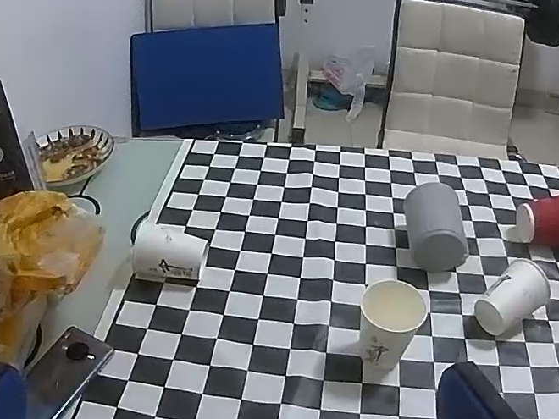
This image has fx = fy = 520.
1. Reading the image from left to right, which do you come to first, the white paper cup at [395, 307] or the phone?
the phone
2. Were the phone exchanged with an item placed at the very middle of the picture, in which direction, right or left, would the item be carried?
left
